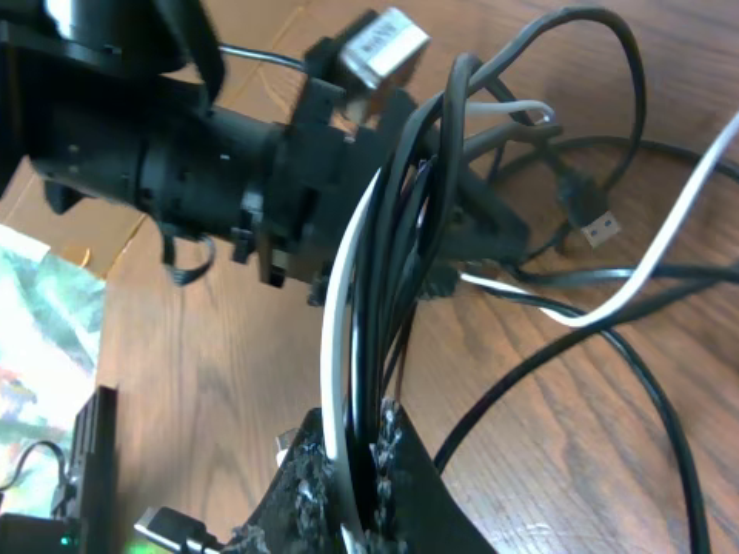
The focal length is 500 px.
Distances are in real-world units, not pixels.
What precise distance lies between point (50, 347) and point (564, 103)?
3.412 ft

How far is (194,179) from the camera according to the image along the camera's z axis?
192mm

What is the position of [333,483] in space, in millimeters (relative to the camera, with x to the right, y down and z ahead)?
(-6, 33, 80)

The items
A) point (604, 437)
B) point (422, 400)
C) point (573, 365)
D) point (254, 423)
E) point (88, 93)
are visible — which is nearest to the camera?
point (88, 93)

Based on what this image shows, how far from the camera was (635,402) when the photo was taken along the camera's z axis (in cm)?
20.6

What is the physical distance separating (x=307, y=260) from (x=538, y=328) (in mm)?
128

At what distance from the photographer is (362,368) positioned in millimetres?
88

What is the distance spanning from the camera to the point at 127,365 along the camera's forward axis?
625mm

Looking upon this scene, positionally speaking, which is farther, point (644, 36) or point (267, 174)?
point (644, 36)

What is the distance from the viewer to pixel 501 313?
27.0 cm

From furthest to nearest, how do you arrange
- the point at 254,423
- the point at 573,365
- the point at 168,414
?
the point at 168,414 > the point at 254,423 > the point at 573,365

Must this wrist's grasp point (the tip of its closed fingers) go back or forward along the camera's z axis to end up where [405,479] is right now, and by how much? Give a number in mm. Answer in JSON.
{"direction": "back", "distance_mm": 27}

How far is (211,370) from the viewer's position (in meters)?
0.462

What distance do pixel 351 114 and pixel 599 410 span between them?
170 mm

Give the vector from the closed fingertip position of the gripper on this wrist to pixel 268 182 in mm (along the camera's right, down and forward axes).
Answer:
(-30, -68, 81)

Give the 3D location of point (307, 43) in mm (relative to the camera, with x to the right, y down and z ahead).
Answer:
(-87, -324, 686)

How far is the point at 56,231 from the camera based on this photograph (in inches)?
33.04

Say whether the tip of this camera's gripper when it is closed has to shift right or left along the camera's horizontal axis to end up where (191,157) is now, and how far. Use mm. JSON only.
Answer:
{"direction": "left", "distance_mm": 64}

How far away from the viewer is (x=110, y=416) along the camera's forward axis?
575mm

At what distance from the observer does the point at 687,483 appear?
0.597 ft

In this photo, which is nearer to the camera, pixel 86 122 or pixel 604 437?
pixel 86 122

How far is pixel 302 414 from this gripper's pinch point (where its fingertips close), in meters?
0.261

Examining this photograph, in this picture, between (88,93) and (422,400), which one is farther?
(422,400)

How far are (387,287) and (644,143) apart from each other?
0.219 meters

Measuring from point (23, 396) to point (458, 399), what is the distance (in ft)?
3.613

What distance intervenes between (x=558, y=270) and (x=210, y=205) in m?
0.172

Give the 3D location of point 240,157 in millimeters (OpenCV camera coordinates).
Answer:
(-51, -47, 194)
